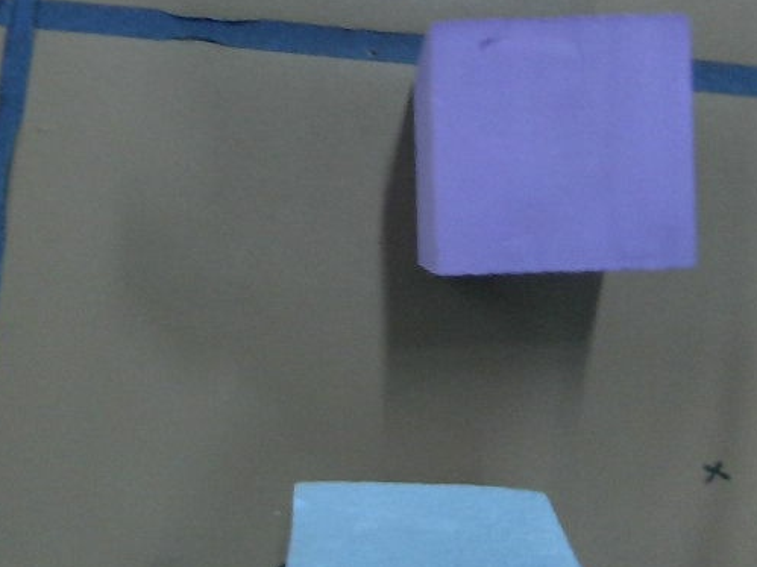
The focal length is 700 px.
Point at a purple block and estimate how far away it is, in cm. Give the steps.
Location: (554, 125)
Opposite edges: (551, 18), (558, 270)
Size in the image = sqrt((558 - 551)**2 + (270 - 18)**2) = 252 px
Actual size ~ 5.8 cm
Depth = focal length * actual size / size in the image = 700 * 5.8 / 252 = 16.1 cm
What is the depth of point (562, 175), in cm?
16.1
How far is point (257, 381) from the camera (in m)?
0.219
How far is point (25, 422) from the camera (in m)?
0.219
